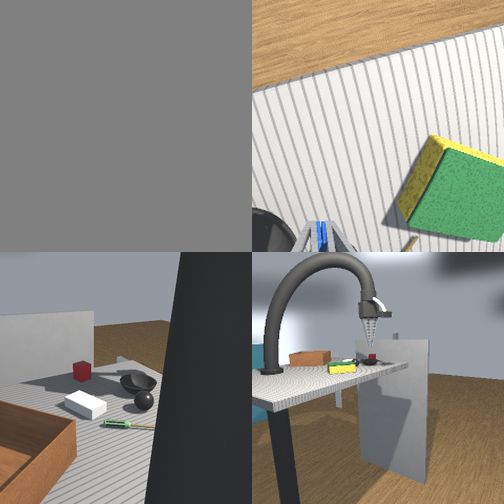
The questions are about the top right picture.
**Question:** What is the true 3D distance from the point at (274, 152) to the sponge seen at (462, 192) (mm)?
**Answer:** Around 157 millimetres, point to point.

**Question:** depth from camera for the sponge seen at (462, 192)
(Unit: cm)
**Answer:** It's roughly 22.9 centimetres from the lens.

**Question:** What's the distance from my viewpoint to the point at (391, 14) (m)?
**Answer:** Around 1.129 metres.

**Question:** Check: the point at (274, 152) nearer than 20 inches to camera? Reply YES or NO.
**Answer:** YES

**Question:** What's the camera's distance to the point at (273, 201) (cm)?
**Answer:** Roughly 23.7 centimetres.

